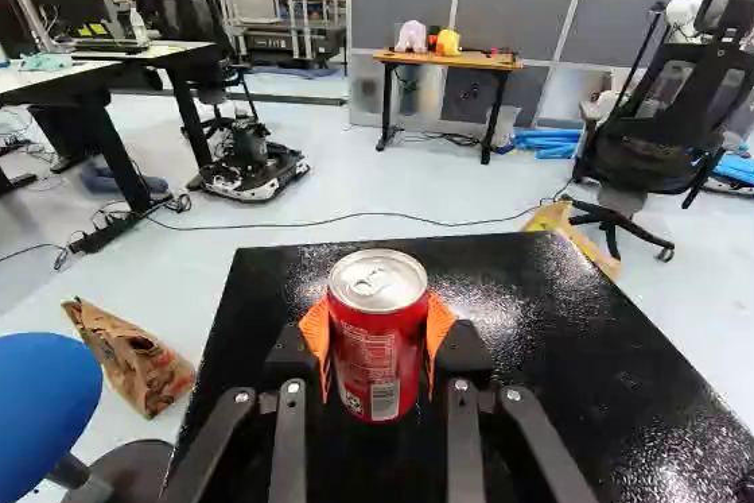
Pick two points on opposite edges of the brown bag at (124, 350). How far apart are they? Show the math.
True span ~ 43.9 cm
Endpoints: (70, 300), (176, 399)
Apparent span = sqrt((176 - 70)**2 + (399 - 300)**2) = 145 px
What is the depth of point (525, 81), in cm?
266.3
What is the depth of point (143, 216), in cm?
182.2
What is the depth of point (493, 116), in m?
2.509
